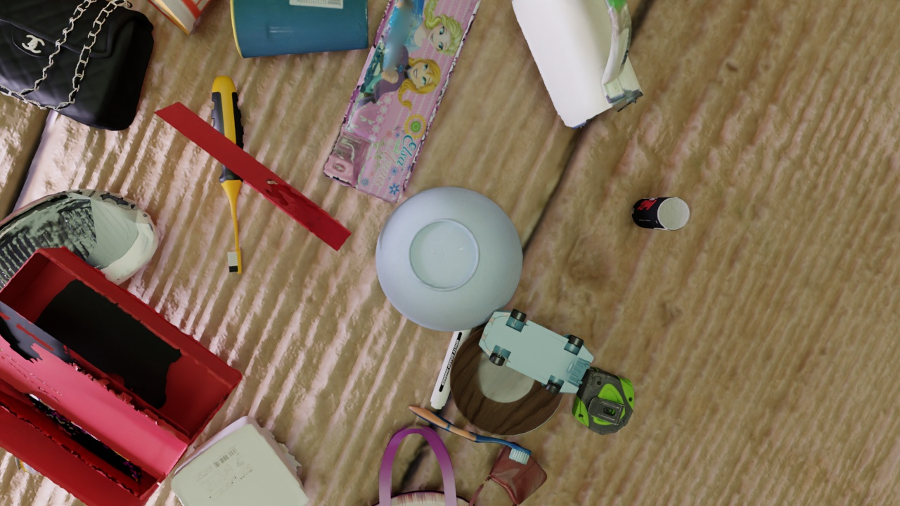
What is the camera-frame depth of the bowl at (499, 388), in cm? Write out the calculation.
Opposite edges: (458, 349), (544, 423)
Real size across the view ≈ 11.7 cm
Size in the image = √((544 - 458)² + (423 - 349)²) = 113 px
Focal length ≈ 650 px
Distance from the camera = focal length × real size / size in the image = 650 × 11.7 / 113 = 67.3 cm
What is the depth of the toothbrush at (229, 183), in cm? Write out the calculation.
Opposite edges: (219, 76), (241, 271)
Real size across the view ≈ 19.7 cm
Size in the image = √((241 - 219)² + (271 - 76)²) = 196 px
Distance from the camera = focal length × real size / size in the image = 650 × 19.7 / 196 = 65.3 cm
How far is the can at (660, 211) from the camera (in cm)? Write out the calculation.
Opposite edges: (631, 214), (690, 214)
Real size across the view ≈ 5.8 cm
Size in the image = 690 - 631 = 59 px
Distance from the camera = focal length × real size / size in the image = 650 × 5.8 / 59 = 63.9 cm
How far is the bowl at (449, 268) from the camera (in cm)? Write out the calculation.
Opposite edges: (375, 257), (523, 258)
Real size across the view ≈ 14.3 cm
Size in the image = √((523 - 375)² + (258 - 257)²) = 148 px
Distance from the camera = focal length × real size / size in the image = 650 × 14.3 / 148 = 62.8 cm
